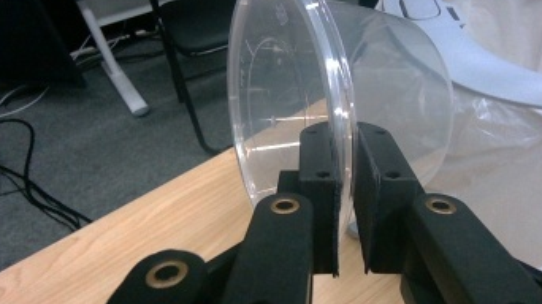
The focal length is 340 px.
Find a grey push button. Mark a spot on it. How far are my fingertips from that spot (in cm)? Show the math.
Where the fingertips would meet: at (341, 161), depth: about 11.2 cm
Grey push button: at (419, 5), depth: about 21.7 cm
Forward = object depth - fingertip depth = 21.7 - 11.2 = 10.5 cm
Right of the fingertips: about 5.9 cm
Down from the fingertips: about -9.3 cm
Straight-line distance = sqrt(forward^2 + right^2 + down^2) = sqrt(10.5^2 + 5.9^2 + (-9.3)^2) = 15.2 cm
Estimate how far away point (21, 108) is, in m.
1.47
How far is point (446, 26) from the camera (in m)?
0.20
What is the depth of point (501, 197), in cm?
20.4
